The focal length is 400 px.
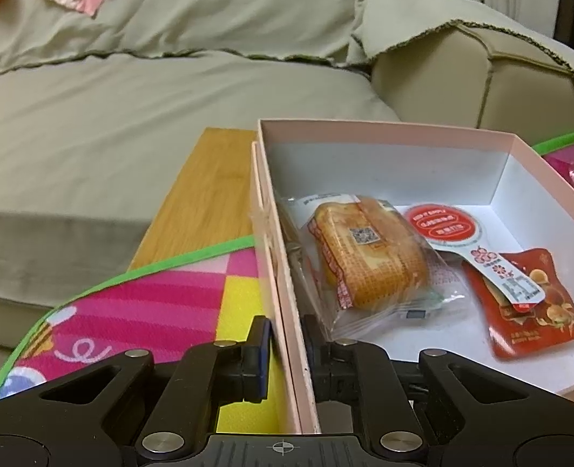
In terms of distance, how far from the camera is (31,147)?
0.49 meters

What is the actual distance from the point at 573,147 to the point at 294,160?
0.36 m

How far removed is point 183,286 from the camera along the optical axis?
21.4cm

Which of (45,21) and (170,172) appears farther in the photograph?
(45,21)

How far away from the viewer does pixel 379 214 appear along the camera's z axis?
0.23 meters

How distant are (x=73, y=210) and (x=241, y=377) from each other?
40.9 centimetres

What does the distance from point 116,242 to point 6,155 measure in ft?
0.82

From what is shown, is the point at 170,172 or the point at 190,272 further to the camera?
the point at 170,172

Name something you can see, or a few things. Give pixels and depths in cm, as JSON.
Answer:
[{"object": "sofa cover", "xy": [119, 114], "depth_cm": 55.9}, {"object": "bread packet", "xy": [367, 260], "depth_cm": 19.6}, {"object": "red pouch", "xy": [534, 308], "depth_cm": 19.0}, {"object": "table", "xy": [205, 200], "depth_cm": 29.5}, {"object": "pink box", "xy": [551, 195], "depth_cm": 22.6}]

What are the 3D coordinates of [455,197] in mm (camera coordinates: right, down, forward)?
(126, -27, 282)

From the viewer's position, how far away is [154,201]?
17.00 inches

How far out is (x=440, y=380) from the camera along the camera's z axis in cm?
7.6

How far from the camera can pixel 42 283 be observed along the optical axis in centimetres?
48.1

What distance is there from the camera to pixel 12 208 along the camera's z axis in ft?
1.37

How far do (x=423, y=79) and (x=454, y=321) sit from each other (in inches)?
16.73

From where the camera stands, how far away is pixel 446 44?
43.4 centimetres

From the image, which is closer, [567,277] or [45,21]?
[567,277]

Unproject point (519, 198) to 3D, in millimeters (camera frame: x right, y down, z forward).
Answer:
(169, -25, 258)
